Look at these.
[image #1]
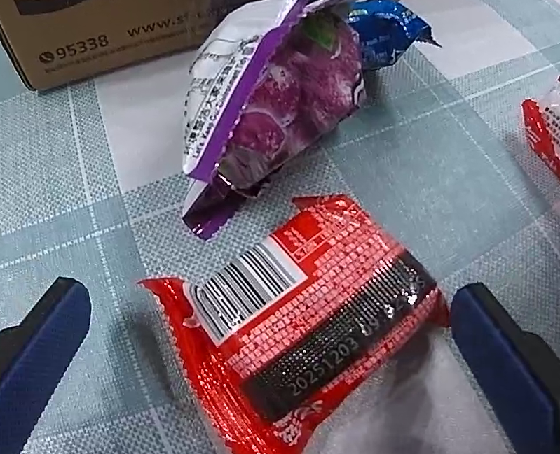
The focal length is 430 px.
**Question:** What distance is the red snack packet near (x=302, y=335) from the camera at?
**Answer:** Approx. 12.2 centimeters

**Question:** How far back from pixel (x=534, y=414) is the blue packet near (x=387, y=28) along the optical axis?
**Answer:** Approx. 10.4 centimeters

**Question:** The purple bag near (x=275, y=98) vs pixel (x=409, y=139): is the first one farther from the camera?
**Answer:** No

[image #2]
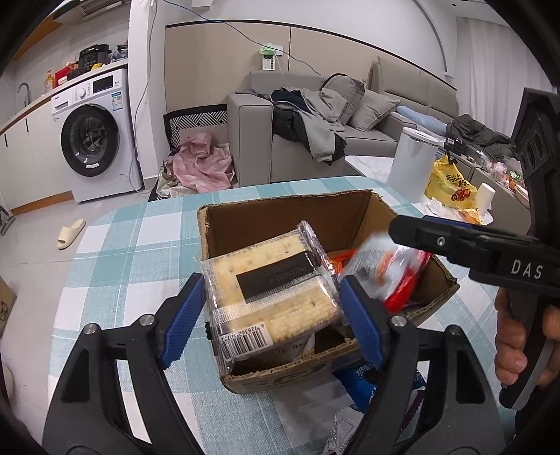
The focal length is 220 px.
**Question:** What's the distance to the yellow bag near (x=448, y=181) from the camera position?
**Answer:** Approx. 73.4 centimeters

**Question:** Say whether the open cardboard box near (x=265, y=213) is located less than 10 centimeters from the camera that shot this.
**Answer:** No

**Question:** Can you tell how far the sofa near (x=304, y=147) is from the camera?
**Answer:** Approx. 141.8 centimeters

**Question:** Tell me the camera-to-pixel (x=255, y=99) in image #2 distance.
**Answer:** Approx. 137.9 centimeters

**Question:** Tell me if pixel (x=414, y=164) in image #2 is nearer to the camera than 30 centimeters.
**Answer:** No

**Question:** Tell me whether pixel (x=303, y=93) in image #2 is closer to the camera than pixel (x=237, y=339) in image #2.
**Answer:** No

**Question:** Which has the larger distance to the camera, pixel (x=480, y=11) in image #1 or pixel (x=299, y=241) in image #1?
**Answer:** Pixel (x=480, y=11) in image #1

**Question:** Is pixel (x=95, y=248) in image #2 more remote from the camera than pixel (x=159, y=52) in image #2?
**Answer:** No

